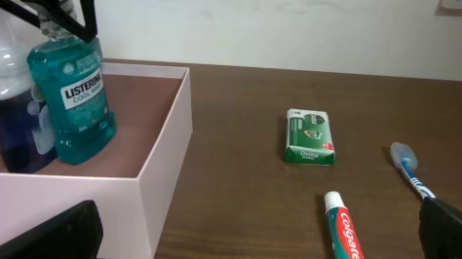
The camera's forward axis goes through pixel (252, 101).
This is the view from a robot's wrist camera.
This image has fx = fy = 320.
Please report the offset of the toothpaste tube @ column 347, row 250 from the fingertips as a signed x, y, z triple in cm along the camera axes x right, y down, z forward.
7.8, 8.7, 16.2
